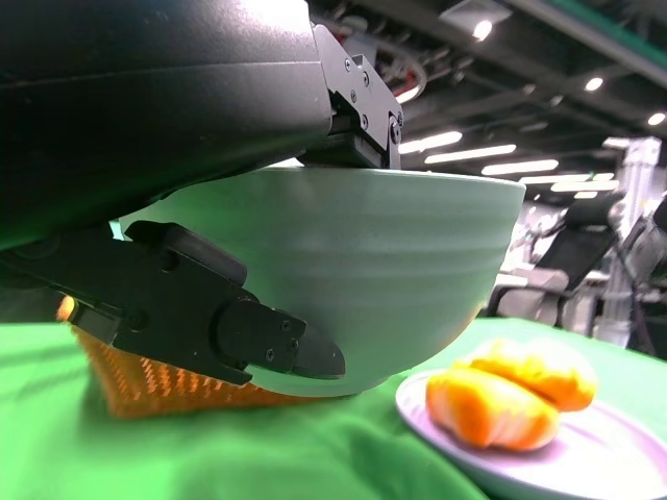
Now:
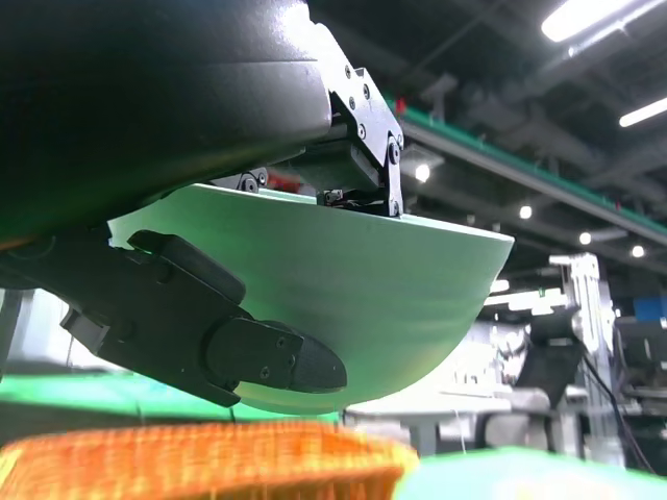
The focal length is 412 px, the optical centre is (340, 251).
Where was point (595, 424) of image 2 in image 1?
[609, 307]
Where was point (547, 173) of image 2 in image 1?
[633, 36]
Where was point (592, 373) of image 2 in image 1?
[620, 261]
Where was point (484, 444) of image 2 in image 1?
[495, 313]
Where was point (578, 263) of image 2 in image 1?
[637, 147]
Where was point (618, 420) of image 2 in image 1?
[633, 305]
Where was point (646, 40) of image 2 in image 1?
out of view
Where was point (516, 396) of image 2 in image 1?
[536, 274]
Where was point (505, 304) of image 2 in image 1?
[550, 185]
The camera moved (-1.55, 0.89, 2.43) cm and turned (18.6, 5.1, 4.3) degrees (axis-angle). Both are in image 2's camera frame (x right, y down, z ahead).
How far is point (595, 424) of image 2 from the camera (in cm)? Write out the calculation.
In image 1: (609, 307)
Lens distortion: small
With the camera's turn undone = (609, 307) rotated by (-18.6, -5.1, -4.3) degrees = (590, 426)
Shift in x = 590 - 595 = -5 px, too small to triangulate
Depth by eye ≈ 225.2 cm
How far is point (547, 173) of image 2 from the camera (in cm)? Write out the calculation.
In image 1: (633, 36)
Lens distortion: small
With the camera's turn undone = (633, 36) rotated by (-18.6, -5.1, -4.3) degrees = (545, 176)
Shift in y = 176 - 173 = 3 px, too small to triangulate
Depth by eye ≈ 426.4 cm
